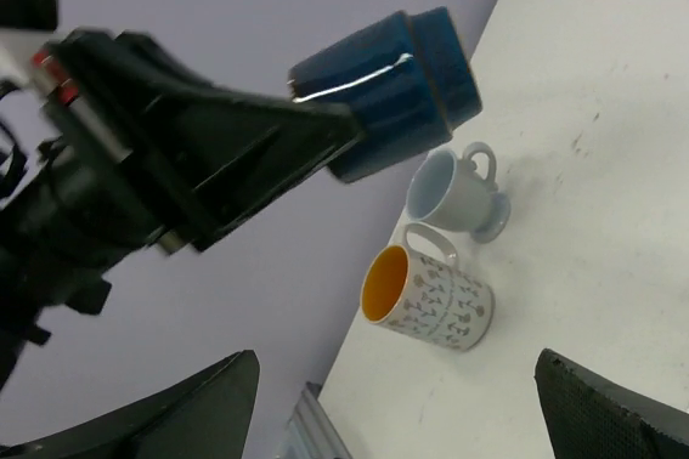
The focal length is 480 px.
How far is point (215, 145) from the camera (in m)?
0.208
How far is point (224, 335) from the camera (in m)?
0.746
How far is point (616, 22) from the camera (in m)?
0.503
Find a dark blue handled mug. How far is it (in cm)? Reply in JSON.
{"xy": [401, 73], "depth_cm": 21.1}
